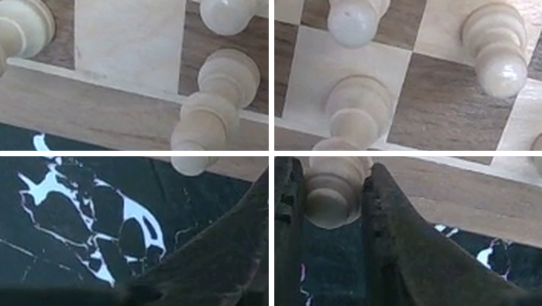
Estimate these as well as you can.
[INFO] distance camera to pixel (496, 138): 18.1 centimetres
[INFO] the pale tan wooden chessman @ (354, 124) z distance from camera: 16.9 centimetres
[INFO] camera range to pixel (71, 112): 20.4 centimetres
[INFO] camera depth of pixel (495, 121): 17.8 centimetres
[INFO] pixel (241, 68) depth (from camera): 17.7 centimetres
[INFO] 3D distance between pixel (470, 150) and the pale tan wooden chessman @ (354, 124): 3.9 centimetres
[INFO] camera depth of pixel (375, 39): 17.1 centimetres
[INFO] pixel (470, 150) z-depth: 18.4 centimetres
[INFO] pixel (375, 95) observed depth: 17.7 centimetres
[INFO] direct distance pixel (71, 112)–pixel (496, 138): 12.5 centimetres
